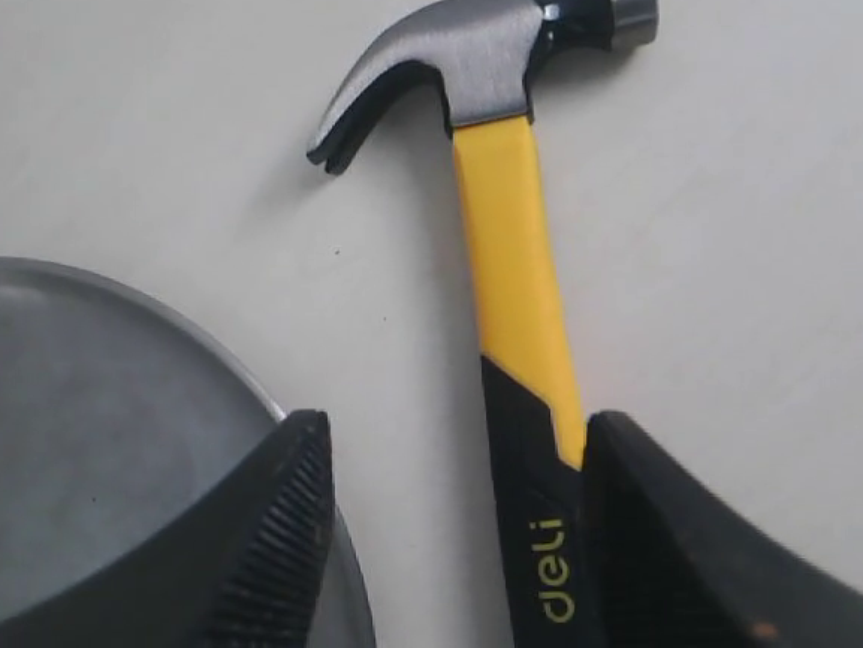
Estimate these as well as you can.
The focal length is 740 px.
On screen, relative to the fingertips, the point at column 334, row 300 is higher.
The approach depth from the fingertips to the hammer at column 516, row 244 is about 99 millimeters.
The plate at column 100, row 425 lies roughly 177 millimeters from the fingertips.
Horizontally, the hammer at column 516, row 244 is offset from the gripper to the right.
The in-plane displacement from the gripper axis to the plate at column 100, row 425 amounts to 117 millimeters to the left and 67 millimeters down.
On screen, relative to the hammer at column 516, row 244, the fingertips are lower.
